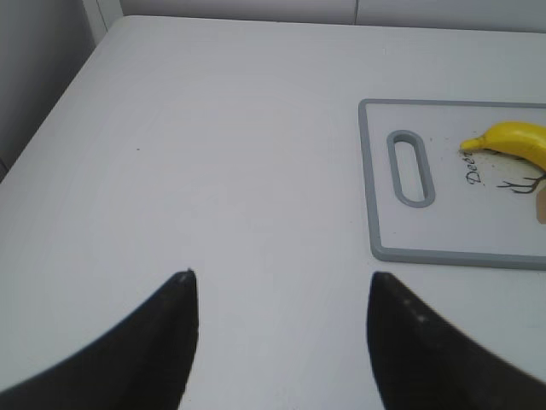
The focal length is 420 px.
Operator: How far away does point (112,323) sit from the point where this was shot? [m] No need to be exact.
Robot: Somewhere near 0.09 meters.
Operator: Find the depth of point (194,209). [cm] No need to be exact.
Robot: Around 42 centimeters.
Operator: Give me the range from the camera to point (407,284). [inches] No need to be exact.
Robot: That's 4 inches.
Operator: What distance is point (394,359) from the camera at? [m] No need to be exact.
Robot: It's 0.10 meters away.
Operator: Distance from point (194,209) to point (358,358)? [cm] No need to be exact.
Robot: Around 21 centimeters, point to point.
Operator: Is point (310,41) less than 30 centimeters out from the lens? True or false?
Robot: false
